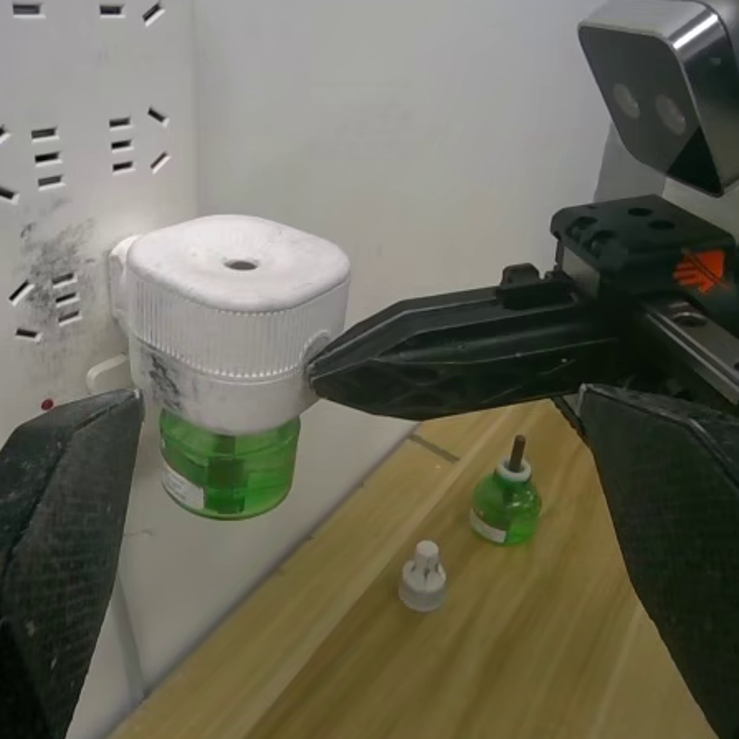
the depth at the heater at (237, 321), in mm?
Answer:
Close to 154 mm.
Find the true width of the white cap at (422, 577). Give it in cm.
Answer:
I'd put it at 2.7 cm.
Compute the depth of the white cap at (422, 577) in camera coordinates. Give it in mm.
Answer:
Approximately 374 mm.
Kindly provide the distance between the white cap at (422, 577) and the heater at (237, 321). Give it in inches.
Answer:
Estimated: 10.8 in.
